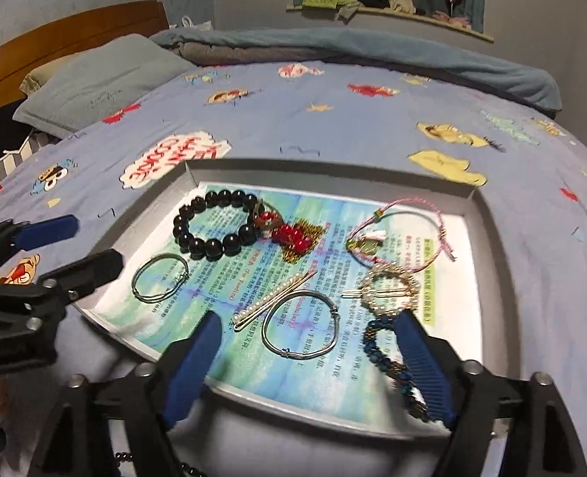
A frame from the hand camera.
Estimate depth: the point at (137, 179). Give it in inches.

12.2 inches

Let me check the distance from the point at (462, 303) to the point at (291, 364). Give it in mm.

118 millimetres

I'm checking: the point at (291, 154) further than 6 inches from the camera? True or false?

true

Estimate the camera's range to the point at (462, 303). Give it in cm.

15.0 centimetres

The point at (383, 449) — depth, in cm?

9.6 centimetres

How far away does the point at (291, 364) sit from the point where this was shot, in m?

0.140 metres

